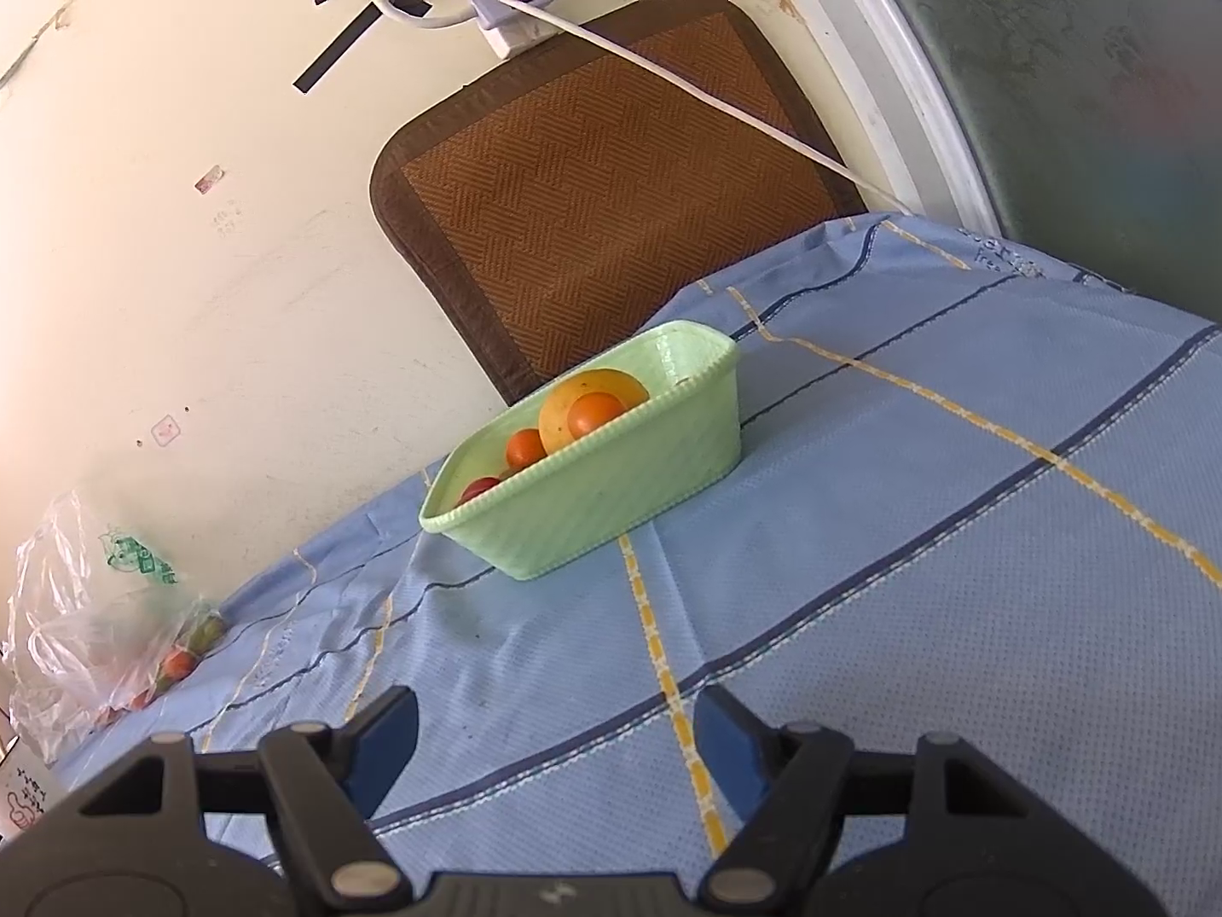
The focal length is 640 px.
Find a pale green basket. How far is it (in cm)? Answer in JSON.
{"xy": [674, 444], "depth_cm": 27.2}
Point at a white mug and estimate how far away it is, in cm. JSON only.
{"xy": [29, 791], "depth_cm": 37.7}
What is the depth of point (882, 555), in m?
0.187
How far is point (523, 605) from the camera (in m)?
0.296
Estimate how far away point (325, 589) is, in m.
0.519
